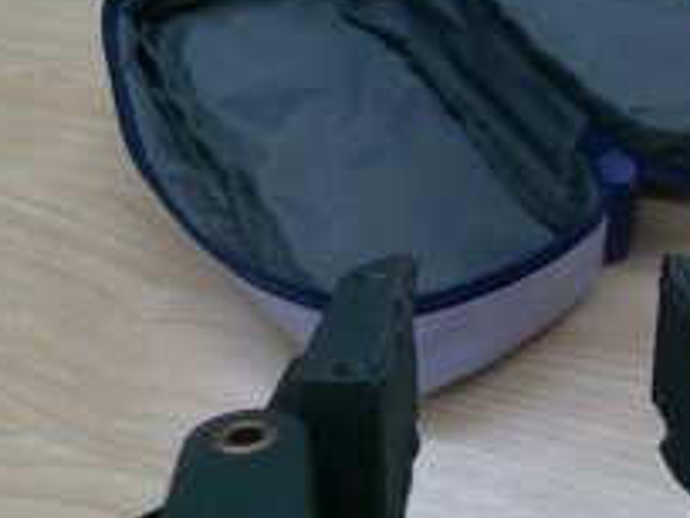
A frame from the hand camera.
How far from the camera would you say the surface at (153, 52) is? Roughly is fine.
=> I'd estimate 304 mm.
Work out how far the surface at (630, 133) is from the camera's viewpoint. Roughly is fine.
=> Maybe 204 mm.
The surface at (309, 231) is how far from the camera? Roughly is fine.
=> Looks like 248 mm.
I want to know how far the surface at (69, 333) is from the camera. Roughly is fine.
=> It's roughly 272 mm from the lens.
For this photo, is the surface at (576, 113) or the surface at (569, 479) closer to the camera?
=> That's the surface at (569, 479).
Checking: how far is the surface at (309, 231) from the surface at (153, 52)? Roughly is fine.
=> approx 109 mm
Find the distance between the surface at (512, 255) and the camera. Roughly is fine.
=> Estimated at 231 mm.
